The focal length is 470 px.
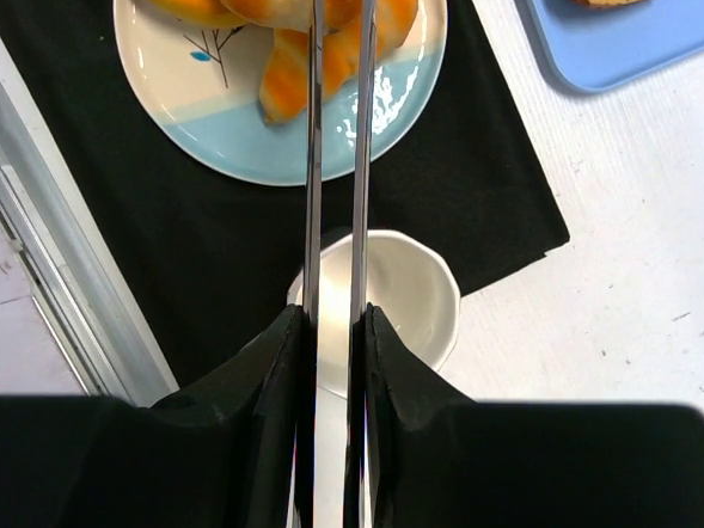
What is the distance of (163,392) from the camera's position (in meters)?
0.327

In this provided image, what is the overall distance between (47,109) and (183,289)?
0.470 ft

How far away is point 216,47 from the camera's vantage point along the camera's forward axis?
0.298 metres

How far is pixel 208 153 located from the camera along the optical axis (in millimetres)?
302

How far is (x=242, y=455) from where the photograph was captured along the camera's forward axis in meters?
0.052

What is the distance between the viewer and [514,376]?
350 mm

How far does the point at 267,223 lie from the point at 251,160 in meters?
0.042

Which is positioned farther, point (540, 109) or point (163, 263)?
point (540, 109)

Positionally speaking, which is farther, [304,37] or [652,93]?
[652,93]

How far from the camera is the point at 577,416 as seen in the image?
0.110 ft

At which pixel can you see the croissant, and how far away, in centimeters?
(286, 72), 27.3 centimeters

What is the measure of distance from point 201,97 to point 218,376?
0.257 m

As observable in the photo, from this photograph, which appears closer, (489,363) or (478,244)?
(478,244)

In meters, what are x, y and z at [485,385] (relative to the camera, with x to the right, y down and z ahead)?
(0.100, 0.091, 0.348)

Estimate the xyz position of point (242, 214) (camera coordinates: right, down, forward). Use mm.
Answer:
(-73, -33, 312)

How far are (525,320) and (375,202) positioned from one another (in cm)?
14.4

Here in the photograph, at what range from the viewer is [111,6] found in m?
0.293

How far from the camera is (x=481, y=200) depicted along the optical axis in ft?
1.048
